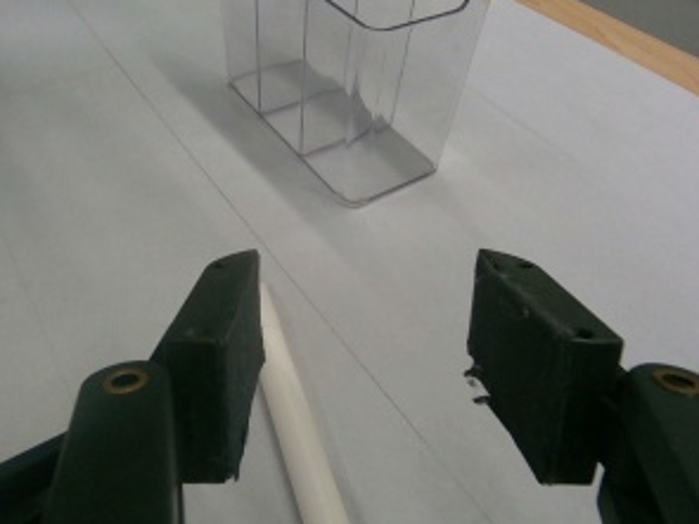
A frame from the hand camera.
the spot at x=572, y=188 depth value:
10.5 in
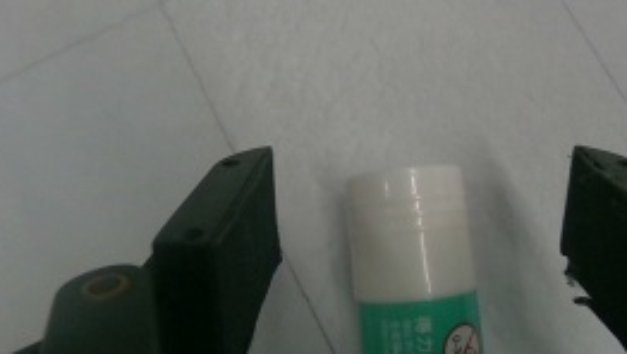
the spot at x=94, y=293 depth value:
2.7 in
